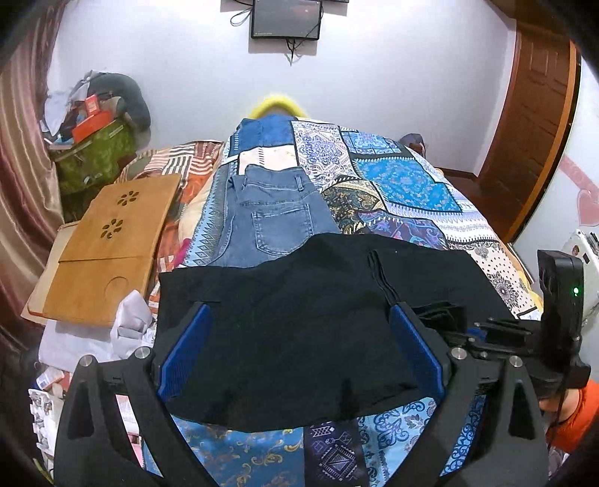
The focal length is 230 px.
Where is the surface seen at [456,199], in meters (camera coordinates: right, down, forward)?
(0.443, -0.120, 0.538)

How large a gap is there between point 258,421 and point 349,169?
24.66 inches

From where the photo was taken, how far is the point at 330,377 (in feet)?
0.59

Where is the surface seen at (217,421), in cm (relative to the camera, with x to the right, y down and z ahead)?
(-7.8, 16.7, 15.5)

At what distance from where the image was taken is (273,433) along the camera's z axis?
158 millimetres

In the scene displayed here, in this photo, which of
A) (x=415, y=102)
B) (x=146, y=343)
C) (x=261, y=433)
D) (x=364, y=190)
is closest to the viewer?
(x=261, y=433)

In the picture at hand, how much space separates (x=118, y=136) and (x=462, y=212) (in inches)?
66.90

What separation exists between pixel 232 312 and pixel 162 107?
152.5cm

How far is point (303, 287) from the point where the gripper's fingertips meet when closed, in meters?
0.14

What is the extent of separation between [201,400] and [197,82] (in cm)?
156.0

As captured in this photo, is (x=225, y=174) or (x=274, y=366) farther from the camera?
(x=225, y=174)

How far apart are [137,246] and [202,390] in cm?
38.9

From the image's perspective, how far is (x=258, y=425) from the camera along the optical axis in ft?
0.51

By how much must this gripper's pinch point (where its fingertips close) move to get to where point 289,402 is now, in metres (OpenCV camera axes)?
(-0.009, 0.109, 0.038)

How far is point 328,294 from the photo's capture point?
25.4 centimetres

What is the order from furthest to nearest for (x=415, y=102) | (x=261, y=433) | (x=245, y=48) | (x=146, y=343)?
(x=415, y=102)
(x=245, y=48)
(x=146, y=343)
(x=261, y=433)

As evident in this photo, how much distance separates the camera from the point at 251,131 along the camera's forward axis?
687 mm

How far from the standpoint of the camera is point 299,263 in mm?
317

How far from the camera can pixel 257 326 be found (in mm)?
246

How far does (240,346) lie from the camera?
22.7cm

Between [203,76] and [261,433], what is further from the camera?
[203,76]

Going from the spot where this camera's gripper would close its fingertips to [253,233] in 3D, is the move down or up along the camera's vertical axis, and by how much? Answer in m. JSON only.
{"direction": "up", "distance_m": 0.051}

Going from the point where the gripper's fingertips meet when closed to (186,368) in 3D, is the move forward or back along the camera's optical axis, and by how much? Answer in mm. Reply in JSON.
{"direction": "back", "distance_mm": 54}

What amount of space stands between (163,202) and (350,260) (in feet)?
1.70

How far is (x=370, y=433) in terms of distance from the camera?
13.7 cm

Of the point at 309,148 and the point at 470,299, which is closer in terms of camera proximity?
the point at 470,299

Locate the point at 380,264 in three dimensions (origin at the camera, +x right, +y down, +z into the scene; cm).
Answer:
(10.3, 2.9, 28.3)
